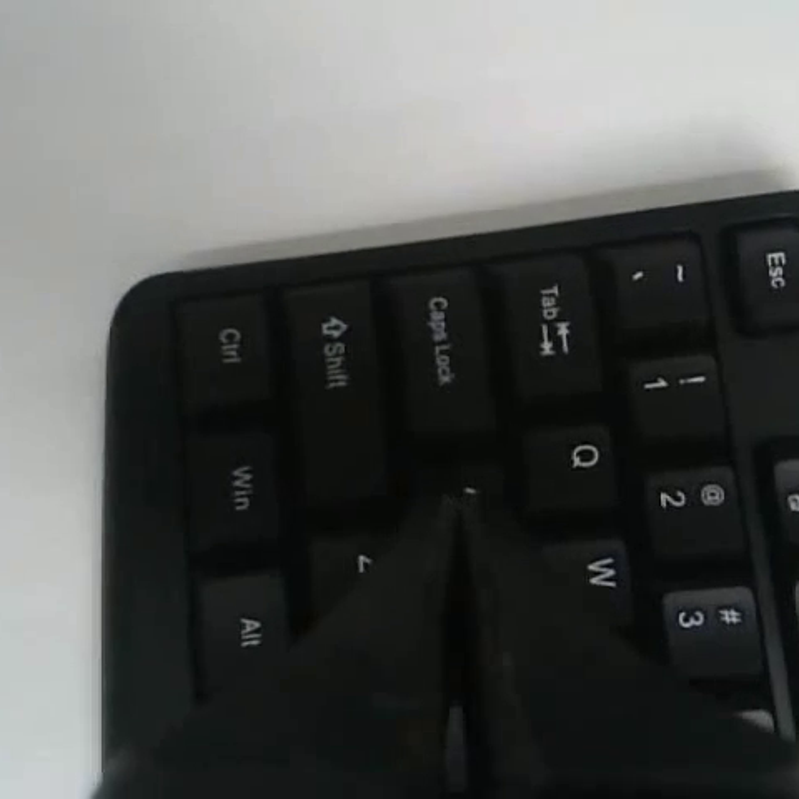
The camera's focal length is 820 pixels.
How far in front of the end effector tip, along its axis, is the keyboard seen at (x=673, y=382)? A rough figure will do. 26 millimetres.
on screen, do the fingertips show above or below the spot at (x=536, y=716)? Above.
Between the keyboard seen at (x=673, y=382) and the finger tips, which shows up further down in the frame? The finger tips.
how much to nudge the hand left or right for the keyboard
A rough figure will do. Right 36 millimetres.
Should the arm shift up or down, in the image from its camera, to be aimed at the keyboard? Up.
